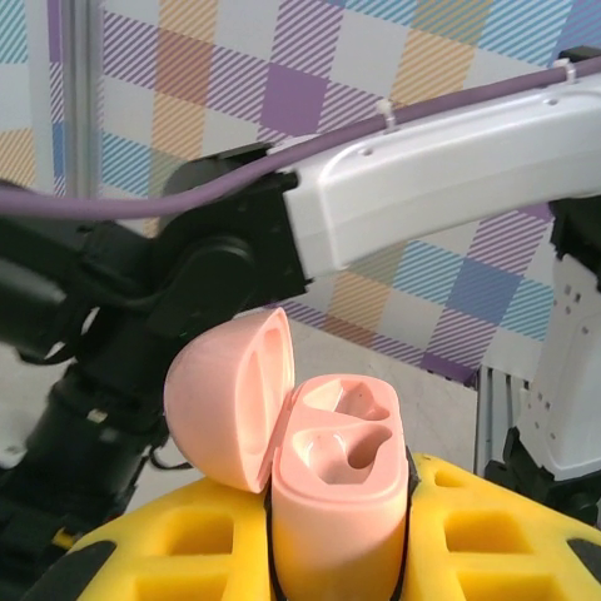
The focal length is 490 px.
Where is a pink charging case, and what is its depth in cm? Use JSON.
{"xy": [333, 495], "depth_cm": 6.4}
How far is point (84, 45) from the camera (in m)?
0.718
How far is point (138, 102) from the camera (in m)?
0.763
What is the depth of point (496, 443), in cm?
64.1
